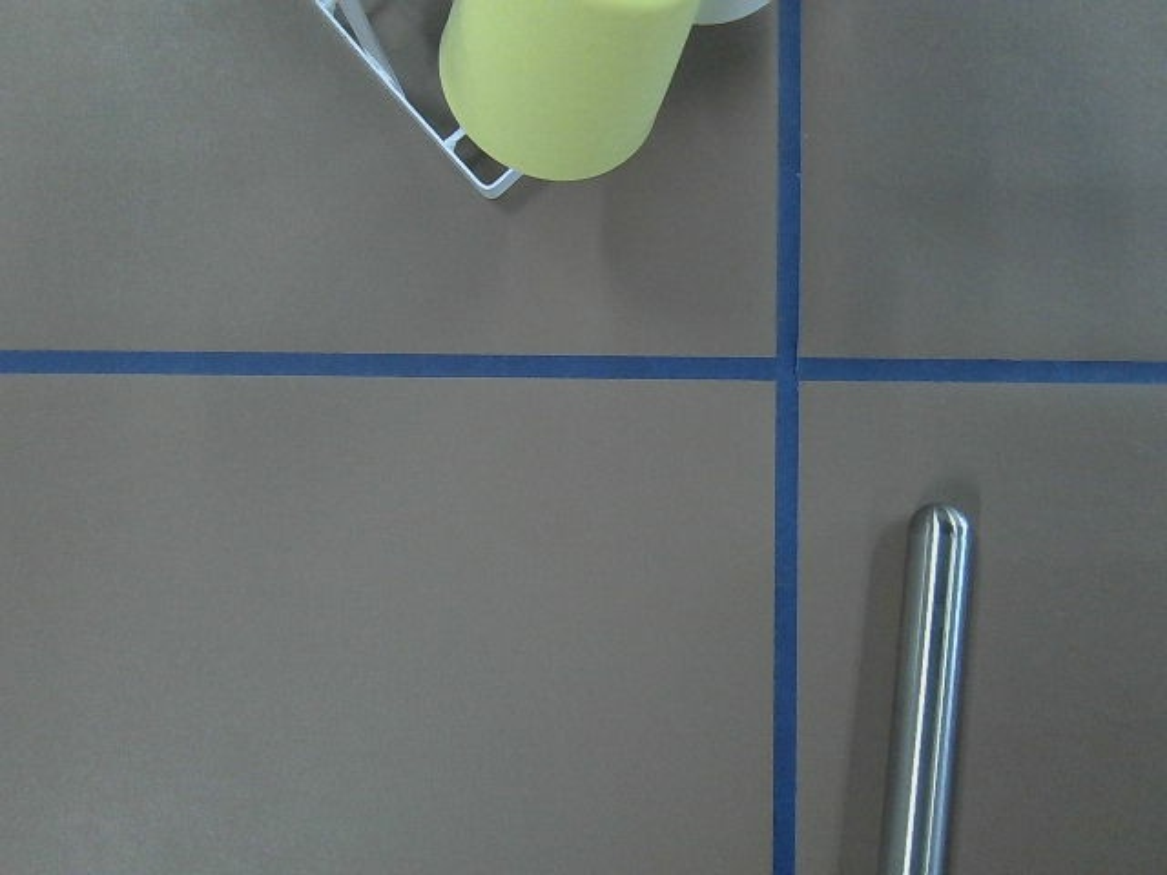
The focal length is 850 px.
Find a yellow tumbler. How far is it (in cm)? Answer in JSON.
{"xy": [553, 82], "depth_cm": 23.7}
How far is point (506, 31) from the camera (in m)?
0.229
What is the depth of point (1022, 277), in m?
0.365
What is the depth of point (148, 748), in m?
0.363
